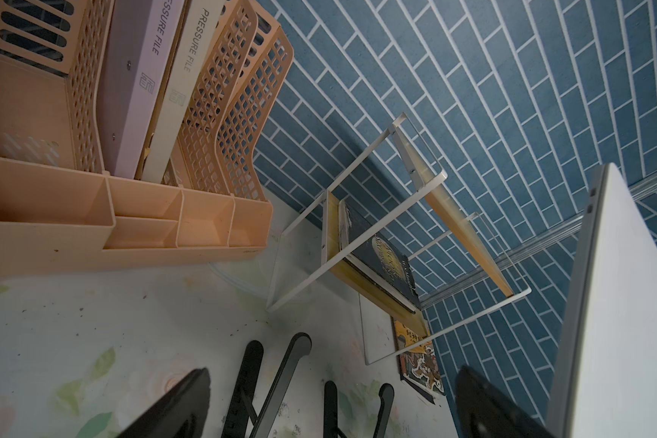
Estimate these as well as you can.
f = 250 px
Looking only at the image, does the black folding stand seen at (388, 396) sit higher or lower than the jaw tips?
lower
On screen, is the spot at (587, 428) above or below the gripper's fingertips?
below
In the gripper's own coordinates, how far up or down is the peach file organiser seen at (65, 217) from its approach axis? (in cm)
down 3.9 centimeters
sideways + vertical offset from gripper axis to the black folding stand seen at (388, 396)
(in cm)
right 8.6 centimeters, down 30.3 centimeters
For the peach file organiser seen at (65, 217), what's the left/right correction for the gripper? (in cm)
left 31.3 centimeters
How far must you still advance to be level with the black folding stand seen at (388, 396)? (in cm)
17.1 centimeters
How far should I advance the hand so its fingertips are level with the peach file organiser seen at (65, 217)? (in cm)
20.7 centimeters
